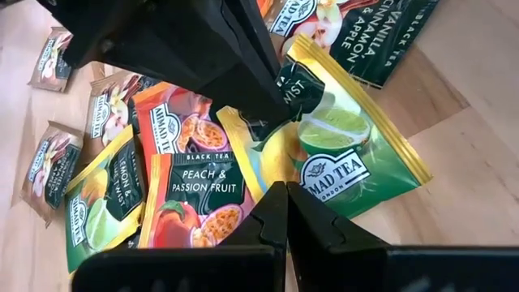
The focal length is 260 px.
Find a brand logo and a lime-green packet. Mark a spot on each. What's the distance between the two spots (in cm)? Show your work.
Brand logo: at (330, 173), depth ≈ 9.9 cm
Lime-green packet: at (339, 150), depth ≈ 9.9 cm
Gap in the image plane ≈ 0.9 cm
Depth gap = 9.9 − 9.9 = 0.0 cm
Distance = √(gap in the image plane² + depth gap²) = √(0.9² + 0.0²) = 0.9 cm
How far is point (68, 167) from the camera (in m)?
0.177
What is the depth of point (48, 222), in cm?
18.0
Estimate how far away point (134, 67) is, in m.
0.096
